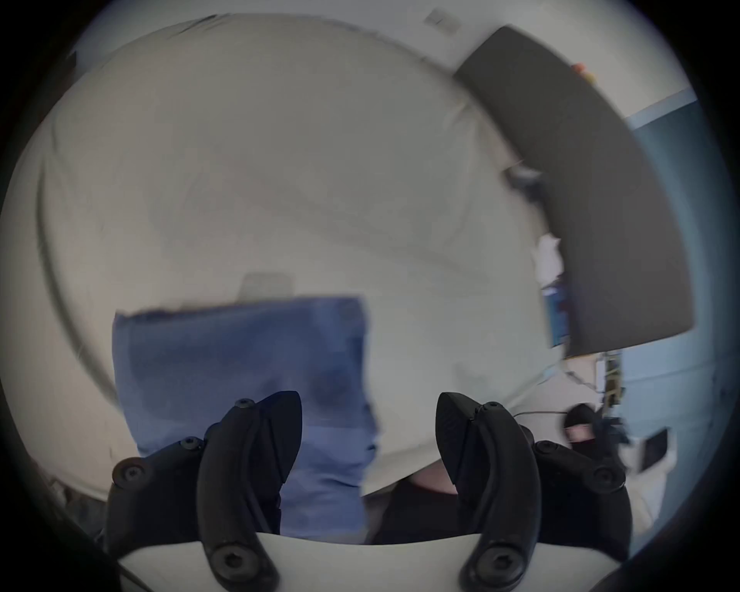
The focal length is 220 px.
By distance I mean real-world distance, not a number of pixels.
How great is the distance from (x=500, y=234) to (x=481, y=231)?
68 mm

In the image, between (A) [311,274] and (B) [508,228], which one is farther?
(B) [508,228]

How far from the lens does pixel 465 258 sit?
302 mm

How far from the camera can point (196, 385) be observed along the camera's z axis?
140 millimetres

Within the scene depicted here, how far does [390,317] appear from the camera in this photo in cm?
22.8

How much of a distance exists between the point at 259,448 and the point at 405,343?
0.19 metres

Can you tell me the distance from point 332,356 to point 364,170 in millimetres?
224

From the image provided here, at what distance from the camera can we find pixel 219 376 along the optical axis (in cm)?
15.2

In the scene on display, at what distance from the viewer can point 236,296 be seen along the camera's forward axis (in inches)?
6.53

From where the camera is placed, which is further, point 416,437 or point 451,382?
point 451,382

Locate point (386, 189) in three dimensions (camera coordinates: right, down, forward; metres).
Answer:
(0.021, -0.138, 0.259)

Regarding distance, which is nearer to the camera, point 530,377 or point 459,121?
point 530,377

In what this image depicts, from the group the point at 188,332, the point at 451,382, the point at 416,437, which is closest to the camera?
the point at 188,332

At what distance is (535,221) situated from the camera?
0.50m

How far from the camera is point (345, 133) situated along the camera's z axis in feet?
0.83

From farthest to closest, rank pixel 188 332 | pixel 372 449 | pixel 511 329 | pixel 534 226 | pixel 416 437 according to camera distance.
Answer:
pixel 534 226 > pixel 511 329 > pixel 416 437 > pixel 372 449 > pixel 188 332

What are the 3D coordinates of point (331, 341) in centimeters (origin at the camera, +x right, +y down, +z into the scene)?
(-3.5, 4.0, 19.4)

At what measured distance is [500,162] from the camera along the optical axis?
1.582 feet

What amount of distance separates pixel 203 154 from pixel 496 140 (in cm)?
81.7

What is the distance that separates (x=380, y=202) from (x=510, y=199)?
40.6cm

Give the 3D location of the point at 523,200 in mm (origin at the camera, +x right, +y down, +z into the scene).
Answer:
(439, -277, 490)

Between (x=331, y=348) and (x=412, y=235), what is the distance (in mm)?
166

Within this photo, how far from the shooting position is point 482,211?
35.5cm
